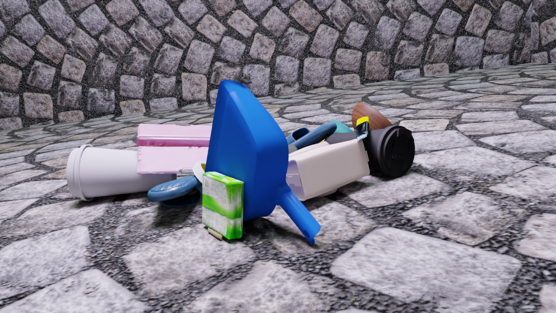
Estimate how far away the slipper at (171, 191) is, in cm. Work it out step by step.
Opposite edges: (148, 200), (201, 186)
True size parallel to the image plane: about 11.1 cm
Size in pixels = sqrt((201 - 148)^2 + (200 - 186)^2) = 55 px
Focal length: about 400 px
Depth = focal length * true size / size in pixels = 400 * 11.1 / 55 = 80.7 cm
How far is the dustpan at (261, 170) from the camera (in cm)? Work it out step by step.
Opposite edges: (214, 110), (314, 243)
True size parallel to the image plane: about 26.8 cm
Size in pixels = sqrt((314 - 214)^2 + (243 - 110)^2) = 166 px
Depth = focal length * true size / size in pixels = 400 * 26.8 / 166 = 64.6 cm
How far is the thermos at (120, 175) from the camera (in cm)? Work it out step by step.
Opposite edges: (70, 191), (174, 175)
True size parallel to the image plane: about 24.8 cm
Size in pixels = sqrt((174 - 70)^2 + (191 - 175)^2) = 105 px
Depth = focal length * true size / size in pixels = 400 * 24.8 / 105 = 94.5 cm
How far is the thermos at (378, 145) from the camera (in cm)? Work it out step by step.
Opposite edges: (328, 143), (411, 131)
True size parallel to the image plane: about 18.9 cm
Size in pixels = sqrt((411 - 328)^2 + (143 - 131)^2) = 84 px
Depth = focal length * true size / size in pixels = 400 * 18.9 / 84 = 90.0 cm
